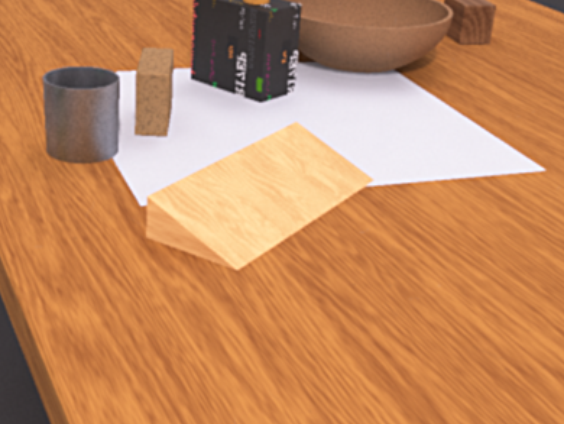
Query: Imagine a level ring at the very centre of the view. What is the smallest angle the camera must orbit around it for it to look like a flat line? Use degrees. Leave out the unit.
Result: 24
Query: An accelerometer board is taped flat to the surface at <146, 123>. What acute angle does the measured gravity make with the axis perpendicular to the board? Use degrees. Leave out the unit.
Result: 90
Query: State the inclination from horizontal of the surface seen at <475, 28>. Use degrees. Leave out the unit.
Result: 90
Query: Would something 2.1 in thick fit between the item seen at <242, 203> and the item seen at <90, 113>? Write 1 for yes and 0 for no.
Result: 1
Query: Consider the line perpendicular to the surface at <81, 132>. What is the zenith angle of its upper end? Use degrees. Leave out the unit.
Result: 89
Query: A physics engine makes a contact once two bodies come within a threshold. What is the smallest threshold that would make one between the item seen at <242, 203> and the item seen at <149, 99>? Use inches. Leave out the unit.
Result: 3.3
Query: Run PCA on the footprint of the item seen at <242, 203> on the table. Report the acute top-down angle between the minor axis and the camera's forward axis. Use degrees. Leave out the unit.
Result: 59
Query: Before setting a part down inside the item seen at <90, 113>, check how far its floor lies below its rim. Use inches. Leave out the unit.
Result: 1.8
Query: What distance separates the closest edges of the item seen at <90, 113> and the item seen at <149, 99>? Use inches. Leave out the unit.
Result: 0.8
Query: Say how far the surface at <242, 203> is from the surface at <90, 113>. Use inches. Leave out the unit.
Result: 4.9
